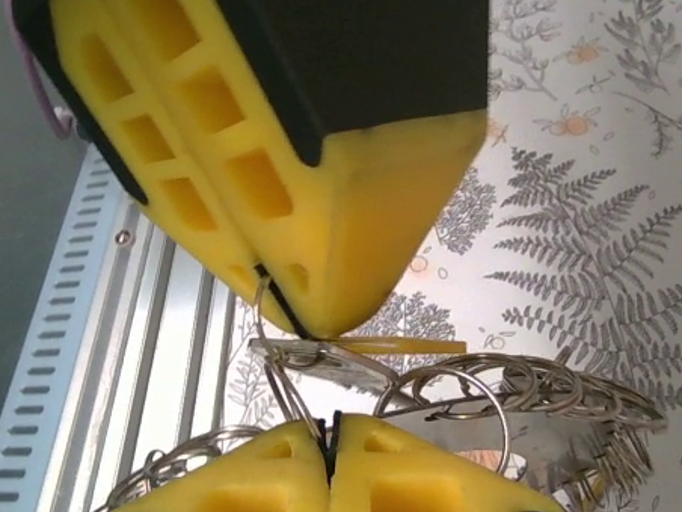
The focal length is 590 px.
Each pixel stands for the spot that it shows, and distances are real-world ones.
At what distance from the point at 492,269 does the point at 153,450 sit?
0.192 metres

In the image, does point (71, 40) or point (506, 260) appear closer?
point (71, 40)

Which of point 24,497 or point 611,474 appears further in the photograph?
point 24,497

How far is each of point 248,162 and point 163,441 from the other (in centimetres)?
25.1

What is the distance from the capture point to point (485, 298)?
0.963ft

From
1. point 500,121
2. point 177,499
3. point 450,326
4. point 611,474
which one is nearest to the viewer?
point 177,499

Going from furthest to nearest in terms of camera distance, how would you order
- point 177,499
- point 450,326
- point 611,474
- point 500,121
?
point 500,121 → point 450,326 → point 611,474 → point 177,499

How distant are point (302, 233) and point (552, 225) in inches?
9.98

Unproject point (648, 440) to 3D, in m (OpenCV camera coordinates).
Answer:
(0.125, 0.075, 0.247)

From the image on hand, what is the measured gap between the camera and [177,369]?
31.3cm

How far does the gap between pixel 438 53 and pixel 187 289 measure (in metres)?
0.283

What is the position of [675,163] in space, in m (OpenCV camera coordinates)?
(0.173, -0.048, 0.306)

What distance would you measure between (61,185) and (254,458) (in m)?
0.388

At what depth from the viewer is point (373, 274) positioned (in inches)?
3.47

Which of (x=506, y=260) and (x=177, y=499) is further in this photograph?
(x=506, y=260)

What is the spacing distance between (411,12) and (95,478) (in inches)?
11.50

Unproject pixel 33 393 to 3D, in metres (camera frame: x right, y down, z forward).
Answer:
(-0.172, 0.077, 0.326)

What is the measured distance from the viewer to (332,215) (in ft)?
0.238

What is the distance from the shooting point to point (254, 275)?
3.60 inches

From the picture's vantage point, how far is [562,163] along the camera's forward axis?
12.65 inches

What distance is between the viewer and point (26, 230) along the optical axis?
0.393 meters

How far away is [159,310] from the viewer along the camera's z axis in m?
0.336

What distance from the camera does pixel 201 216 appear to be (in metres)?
0.096
